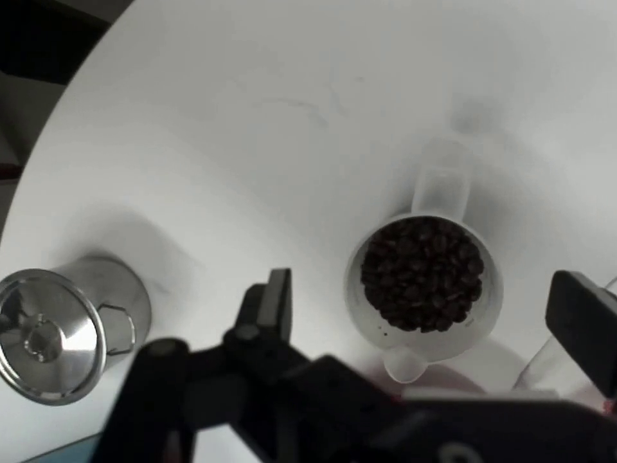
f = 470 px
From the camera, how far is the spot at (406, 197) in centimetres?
The spot at (406, 197) sits about 33.4 cm away.

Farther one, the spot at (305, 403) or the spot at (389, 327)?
The farther one is the spot at (389, 327).

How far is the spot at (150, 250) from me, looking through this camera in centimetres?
Roughly 38.7 cm.

